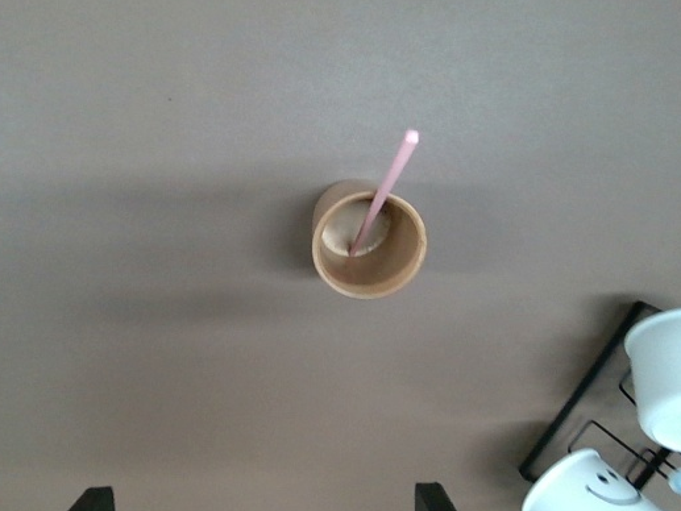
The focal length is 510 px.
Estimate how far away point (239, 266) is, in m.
0.50
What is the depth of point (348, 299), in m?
0.51
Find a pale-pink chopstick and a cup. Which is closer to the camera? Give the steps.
Pale-pink chopstick: at (395, 169), depth ≈ 31.3 cm
Cup: at (671, 347), depth ≈ 40.2 cm
Depths: 31.3 < 40.2
Closer to the camera: pale-pink chopstick
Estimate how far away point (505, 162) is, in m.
0.47
